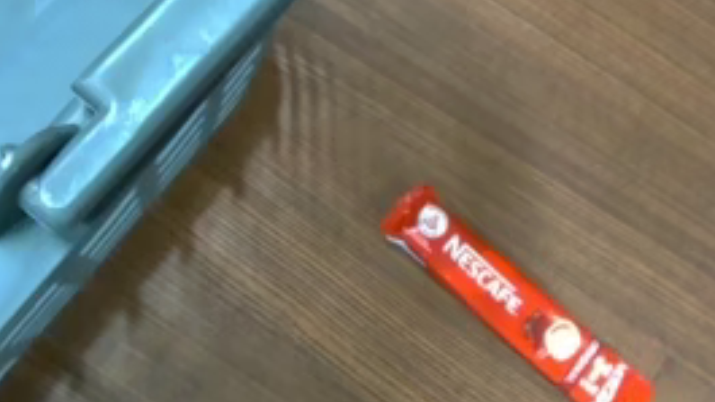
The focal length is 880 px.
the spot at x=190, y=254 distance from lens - 42.0 cm.
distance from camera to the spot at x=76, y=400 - 40.2 cm.
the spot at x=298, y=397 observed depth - 41.4 cm.
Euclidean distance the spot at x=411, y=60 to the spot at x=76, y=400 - 22.8 cm.
